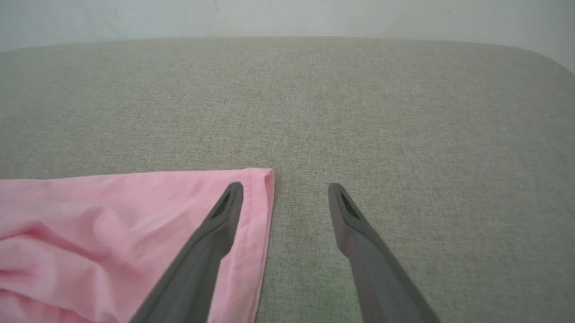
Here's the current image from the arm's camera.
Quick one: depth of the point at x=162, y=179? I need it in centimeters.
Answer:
16.1 cm.
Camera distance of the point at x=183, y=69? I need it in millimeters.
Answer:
259 mm.
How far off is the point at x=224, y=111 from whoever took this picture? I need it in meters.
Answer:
0.208 m.
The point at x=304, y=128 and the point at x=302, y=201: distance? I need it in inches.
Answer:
2.7 in.
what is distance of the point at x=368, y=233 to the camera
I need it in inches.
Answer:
3.1 in.
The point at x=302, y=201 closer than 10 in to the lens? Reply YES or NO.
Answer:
YES.
